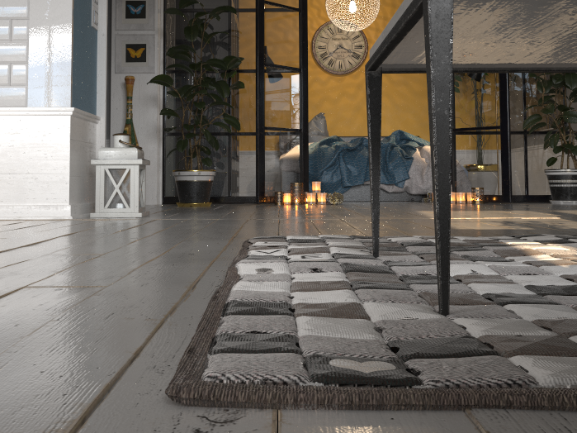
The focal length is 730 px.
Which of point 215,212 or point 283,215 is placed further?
point 215,212

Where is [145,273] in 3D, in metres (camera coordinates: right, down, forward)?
(-0.30, 0.12, 1.55)

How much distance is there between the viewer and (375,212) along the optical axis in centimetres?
169

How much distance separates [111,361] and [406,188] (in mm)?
6457

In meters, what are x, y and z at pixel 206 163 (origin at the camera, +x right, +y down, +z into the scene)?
(-0.67, -0.44, 5.98)

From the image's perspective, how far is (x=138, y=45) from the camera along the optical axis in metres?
6.44

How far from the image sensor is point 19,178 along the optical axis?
12.7 ft

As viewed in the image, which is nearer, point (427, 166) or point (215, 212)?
point (215, 212)

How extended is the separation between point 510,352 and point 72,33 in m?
3.54

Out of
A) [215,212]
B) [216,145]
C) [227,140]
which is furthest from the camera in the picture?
[227,140]

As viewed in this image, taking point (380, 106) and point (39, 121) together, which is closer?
point (380, 106)

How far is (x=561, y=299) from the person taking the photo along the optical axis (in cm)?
115

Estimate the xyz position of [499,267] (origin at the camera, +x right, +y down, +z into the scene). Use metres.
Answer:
(0.42, 0.10, 1.48)

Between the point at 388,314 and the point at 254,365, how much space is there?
0.34 meters

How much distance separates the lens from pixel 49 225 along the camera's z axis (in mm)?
3380

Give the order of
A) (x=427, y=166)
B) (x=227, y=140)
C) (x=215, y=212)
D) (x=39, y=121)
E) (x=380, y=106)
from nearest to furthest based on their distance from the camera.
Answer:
(x=380, y=106) < (x=39, y=121) < (x=215, y=212) < (x=227, y=140) < (x=427, y=166)

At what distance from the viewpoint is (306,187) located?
665 centimetres

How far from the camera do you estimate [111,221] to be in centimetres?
366

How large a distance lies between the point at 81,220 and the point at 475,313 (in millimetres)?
3106

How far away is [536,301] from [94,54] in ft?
12.3

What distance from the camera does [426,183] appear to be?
23.1 feet

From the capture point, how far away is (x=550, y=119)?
21.9 feet

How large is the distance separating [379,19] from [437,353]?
8942mm
